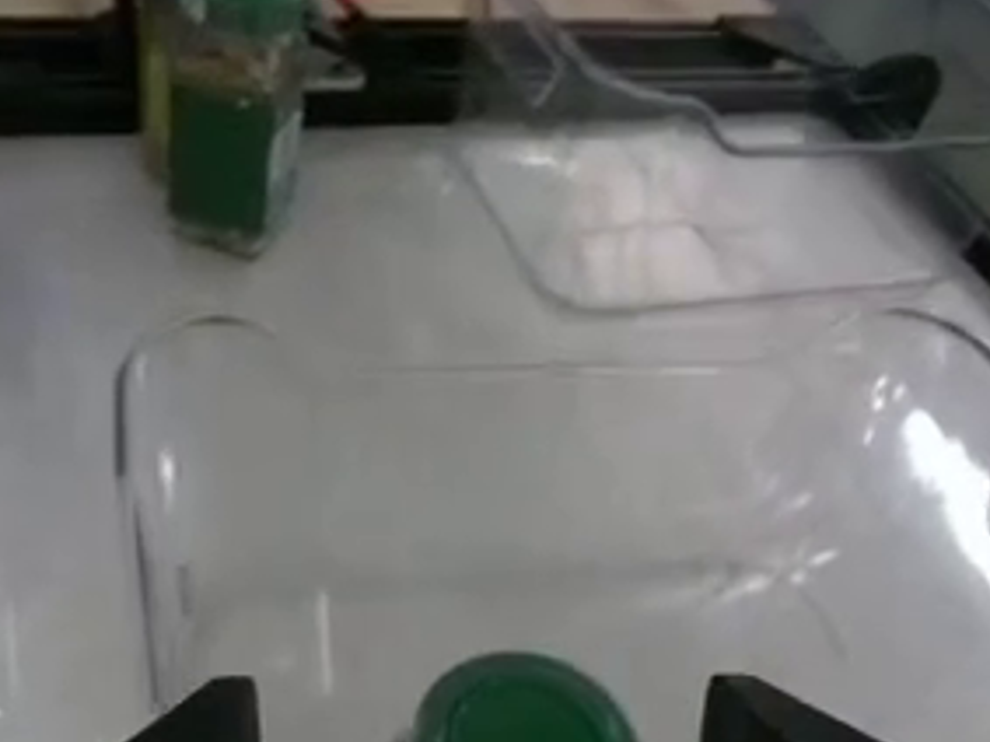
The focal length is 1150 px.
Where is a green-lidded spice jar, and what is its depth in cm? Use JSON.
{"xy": [239, 29], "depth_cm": 40.6}
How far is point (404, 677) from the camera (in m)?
0.352
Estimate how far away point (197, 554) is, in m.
0.370
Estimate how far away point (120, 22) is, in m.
0.501
